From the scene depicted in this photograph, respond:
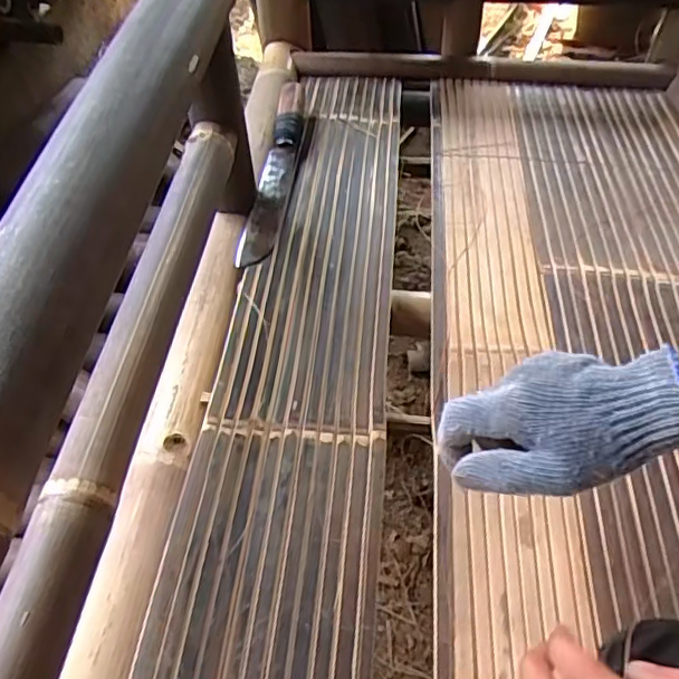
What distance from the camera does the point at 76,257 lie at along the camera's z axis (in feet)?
1.120

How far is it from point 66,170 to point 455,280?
42.4 centimetres

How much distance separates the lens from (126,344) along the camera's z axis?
0.459 meters

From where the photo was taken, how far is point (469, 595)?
475 millimetres

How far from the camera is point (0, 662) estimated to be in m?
0.333

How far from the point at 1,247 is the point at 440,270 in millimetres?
459

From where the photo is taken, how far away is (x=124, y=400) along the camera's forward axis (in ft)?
1.454

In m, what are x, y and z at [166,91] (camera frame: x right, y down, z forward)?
(-0.123, -0.177, 0.447)

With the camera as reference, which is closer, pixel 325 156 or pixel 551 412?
pixel 551 412

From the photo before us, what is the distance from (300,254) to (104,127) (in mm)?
319

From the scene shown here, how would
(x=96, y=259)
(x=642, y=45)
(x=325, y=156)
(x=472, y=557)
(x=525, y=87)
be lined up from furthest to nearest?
(x=642, y=45)
(x=525, y=87)
(x=325, y=156)
(x=472, y=557)
(x=96, y=259)

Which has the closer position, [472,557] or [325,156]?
[472,557]

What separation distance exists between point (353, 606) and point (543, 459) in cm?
19.2

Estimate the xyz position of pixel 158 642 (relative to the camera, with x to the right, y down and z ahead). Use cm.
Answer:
(-12.9, 21.5, 44.6)

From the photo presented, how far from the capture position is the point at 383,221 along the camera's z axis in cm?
74.6

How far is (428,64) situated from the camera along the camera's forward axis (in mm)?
964

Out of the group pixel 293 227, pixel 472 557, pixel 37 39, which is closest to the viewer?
pixel 472 557

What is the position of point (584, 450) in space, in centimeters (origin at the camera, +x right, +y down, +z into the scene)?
(14.1, 6.4, 36.1)

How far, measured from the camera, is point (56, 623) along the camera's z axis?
35.8 centimetres

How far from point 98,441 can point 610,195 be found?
0.654m

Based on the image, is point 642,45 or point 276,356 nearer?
point 276,356

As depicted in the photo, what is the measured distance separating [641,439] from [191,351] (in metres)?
0.409

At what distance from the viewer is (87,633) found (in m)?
0.445
